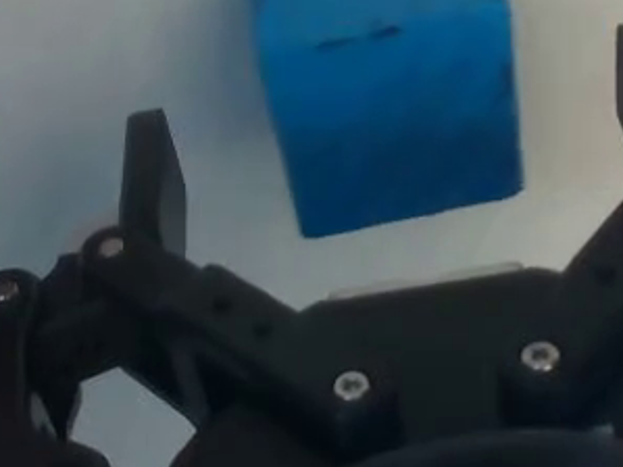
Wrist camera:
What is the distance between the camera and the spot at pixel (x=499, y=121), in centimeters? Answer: 26cm
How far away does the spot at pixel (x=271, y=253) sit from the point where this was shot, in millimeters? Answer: 341mm
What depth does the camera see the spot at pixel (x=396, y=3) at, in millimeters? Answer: 249mm
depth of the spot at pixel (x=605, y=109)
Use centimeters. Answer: 32cm
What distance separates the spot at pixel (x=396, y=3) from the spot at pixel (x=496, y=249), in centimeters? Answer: 11cm
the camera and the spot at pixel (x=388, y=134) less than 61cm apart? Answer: Yes
